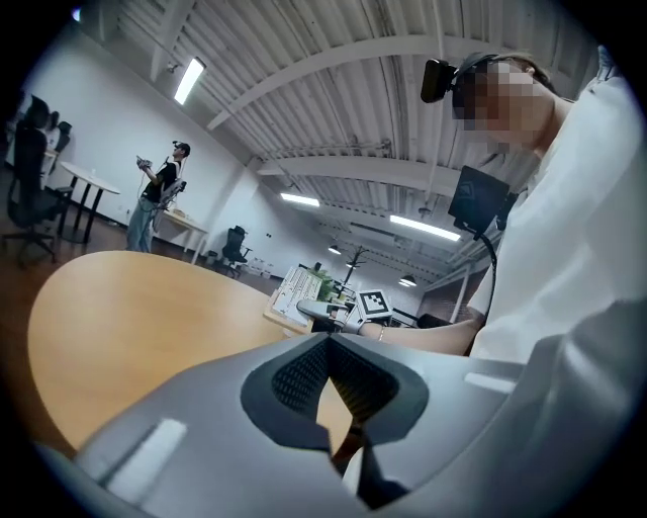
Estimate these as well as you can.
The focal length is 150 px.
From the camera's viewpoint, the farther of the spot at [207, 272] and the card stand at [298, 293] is the spot at [207, 272].
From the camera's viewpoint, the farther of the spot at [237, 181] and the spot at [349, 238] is the spot at [349, 238].
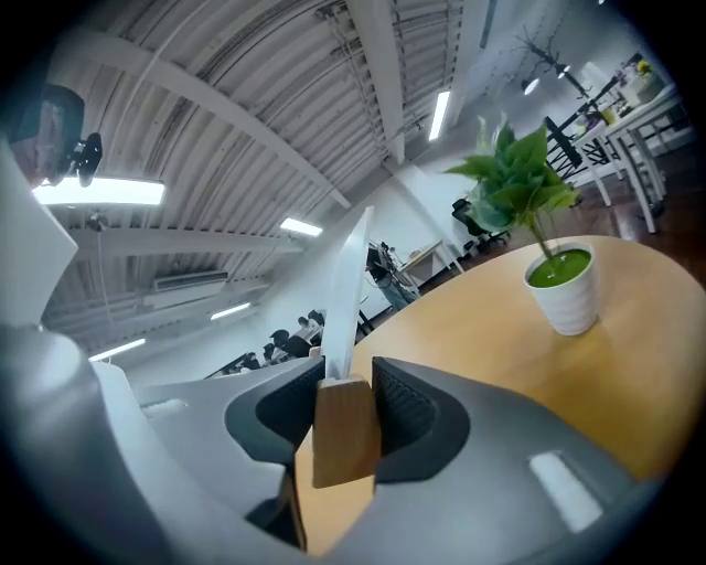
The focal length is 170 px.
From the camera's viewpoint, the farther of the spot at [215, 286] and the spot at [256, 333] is the spot at [256, 333].
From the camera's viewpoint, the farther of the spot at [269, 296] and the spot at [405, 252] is the spot at [269, 296].
